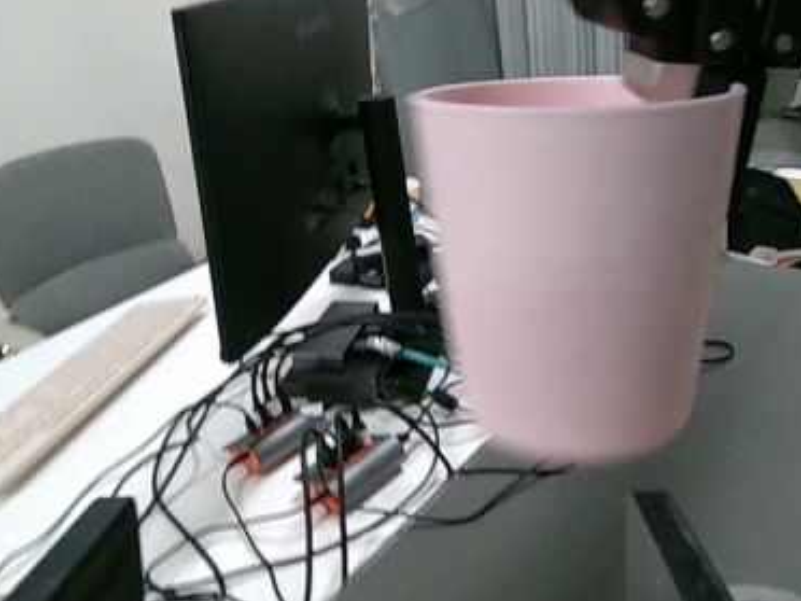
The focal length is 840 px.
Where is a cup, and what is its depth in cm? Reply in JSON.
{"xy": [573, 266], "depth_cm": 20.7}
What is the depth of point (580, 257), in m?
0.206
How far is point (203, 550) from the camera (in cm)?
74.2
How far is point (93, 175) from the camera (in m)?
1.845
